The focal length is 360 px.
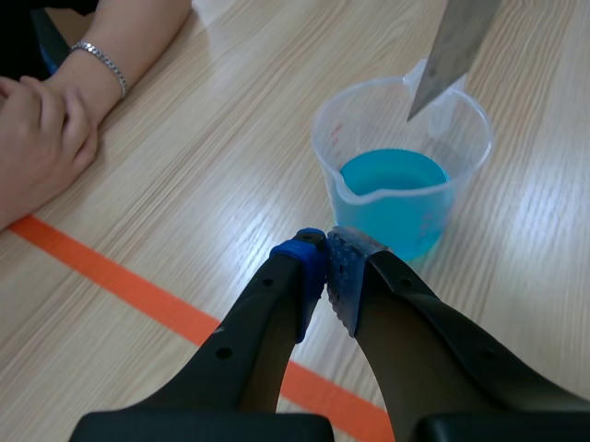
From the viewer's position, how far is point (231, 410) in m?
0.06

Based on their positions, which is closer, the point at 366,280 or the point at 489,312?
the point at 366,280

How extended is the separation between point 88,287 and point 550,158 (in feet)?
1.20

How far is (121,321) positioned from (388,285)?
8.68 inches

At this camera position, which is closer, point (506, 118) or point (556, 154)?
point (556, 154)

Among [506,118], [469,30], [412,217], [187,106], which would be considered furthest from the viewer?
[187,106]

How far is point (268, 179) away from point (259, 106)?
0.328 feet

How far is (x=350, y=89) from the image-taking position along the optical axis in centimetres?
21.8

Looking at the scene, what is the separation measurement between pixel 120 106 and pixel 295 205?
250mm

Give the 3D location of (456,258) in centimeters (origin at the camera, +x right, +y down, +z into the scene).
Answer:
(10.6, 2.0, 24.0)

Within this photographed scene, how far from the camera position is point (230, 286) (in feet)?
0.82

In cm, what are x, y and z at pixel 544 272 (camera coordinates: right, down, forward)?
(15.6, 2.8, 22.7)

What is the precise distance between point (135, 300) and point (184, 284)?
0.04m

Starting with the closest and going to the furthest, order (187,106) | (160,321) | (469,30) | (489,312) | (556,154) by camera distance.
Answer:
(469,30), (489,312), (160,321), (556,154), (187,106)

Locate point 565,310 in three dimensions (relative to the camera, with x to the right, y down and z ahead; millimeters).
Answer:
(158, 49, 212)

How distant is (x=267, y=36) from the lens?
1.426 feet

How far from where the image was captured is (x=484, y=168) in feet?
0.92

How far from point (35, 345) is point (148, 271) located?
0.289 ft

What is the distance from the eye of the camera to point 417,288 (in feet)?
0.28

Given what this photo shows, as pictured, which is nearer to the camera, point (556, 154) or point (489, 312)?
point (489, 312)

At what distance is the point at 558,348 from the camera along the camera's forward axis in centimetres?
20.1

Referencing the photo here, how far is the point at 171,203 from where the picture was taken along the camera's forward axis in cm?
30.3

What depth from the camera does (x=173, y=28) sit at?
458mm
